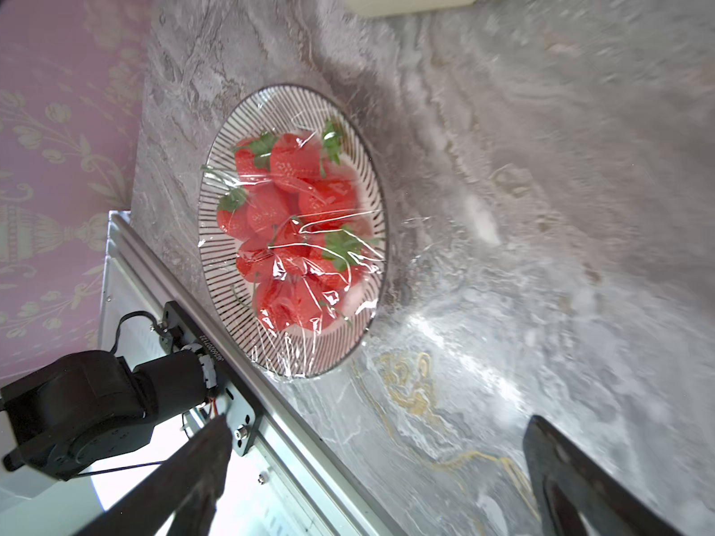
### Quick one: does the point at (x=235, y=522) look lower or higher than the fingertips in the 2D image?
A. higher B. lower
B

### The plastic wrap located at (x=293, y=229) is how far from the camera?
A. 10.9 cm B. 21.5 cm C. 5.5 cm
B

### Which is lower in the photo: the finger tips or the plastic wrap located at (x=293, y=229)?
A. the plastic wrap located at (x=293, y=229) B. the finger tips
B

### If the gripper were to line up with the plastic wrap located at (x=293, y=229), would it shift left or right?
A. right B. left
B

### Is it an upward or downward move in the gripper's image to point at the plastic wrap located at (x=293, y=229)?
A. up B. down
A

